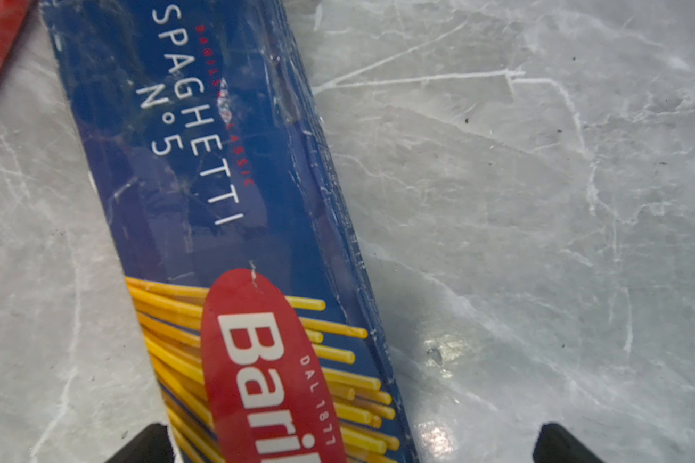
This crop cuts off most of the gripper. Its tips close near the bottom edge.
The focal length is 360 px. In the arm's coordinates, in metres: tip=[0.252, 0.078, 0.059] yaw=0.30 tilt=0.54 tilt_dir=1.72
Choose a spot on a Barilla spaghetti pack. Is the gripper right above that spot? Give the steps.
Barilla spaghetti pack: pixel (184, 77)
Where the gripper would land: (349, 420)
Error right in the picture ≈ -0.051 m
Error up in the picture ≈ 0.097 m
Picture right, in the arm's axes = (cos(yaw), sin(yaw)) = (cos(0.30), sin(0.30)) = (0.955, 0.296)
Picture up, in the arm's axes = (-sin(yaw), cos(yaw)) = (-0.296, 0.955)
Move = error right * picture right + error up * picture up = -0.051 * (0.955, 0.296) + 0.097 * (-0.296, 0.955) = (-0.077, 0.078) m
New position = tip + move = (0.252, 0.078) + (-0.077, 0.078) = (0.175, 0.156) m
Distance to move = sqrt((-0.077)^2 + 0.078^2) = 0.110 m
Lined up (within 0.02 m)? 0.110 >= 0.02, so no
